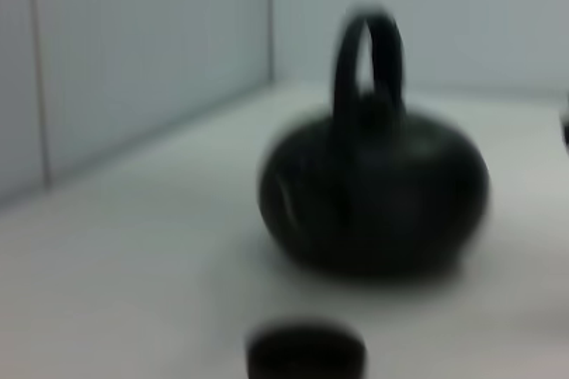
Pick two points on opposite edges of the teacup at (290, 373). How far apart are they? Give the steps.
True size: about 4.8 cm
Edges: (247, 373), (363, 373)
Apparent size = 363 - 247 = 116 px
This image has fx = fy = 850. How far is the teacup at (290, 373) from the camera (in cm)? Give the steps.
Depth = focal length * true size / apparent size = 850 * 4.8 / 116 = 35.2 cm
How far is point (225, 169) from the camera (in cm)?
71.4
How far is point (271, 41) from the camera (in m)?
1.013
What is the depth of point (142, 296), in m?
0.489
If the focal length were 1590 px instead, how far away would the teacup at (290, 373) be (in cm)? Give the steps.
Depth = focal length * true size / apparent size = 1590 * 4.8 / 116 = 65.8 cm
